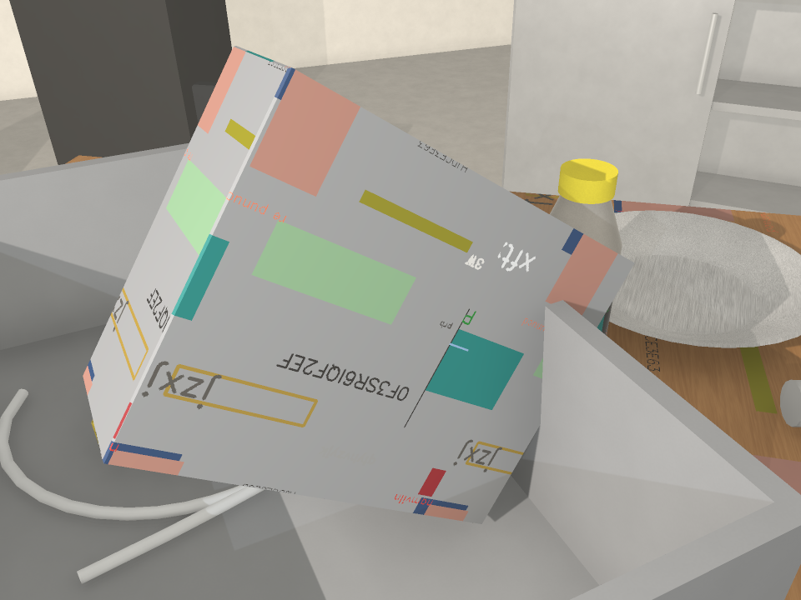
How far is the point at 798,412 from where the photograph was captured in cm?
40.6

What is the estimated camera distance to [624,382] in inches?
10.76

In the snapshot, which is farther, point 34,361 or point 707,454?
point 34,361

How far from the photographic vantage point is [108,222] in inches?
18.70

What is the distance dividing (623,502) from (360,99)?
113.92 inches

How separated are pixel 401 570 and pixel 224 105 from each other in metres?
0.222

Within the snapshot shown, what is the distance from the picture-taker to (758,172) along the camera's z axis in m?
1.691

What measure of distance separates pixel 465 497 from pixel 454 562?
0.032 m

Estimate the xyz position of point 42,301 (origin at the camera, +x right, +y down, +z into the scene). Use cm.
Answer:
(-24.0, 0.1, 48.2)

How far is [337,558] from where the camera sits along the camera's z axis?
0.343m

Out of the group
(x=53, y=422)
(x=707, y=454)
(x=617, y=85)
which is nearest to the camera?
(x=707, y=454)

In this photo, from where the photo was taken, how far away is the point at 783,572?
8.87 inches

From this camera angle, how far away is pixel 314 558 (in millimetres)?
343

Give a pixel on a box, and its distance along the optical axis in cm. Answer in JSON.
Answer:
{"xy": [335, 309], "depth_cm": 26.2}

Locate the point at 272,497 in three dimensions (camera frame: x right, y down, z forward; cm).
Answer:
(-6.7, 10.3, 37.5)

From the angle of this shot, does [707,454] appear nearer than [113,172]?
Yes

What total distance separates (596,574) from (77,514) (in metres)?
0.257

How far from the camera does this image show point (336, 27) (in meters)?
3.405
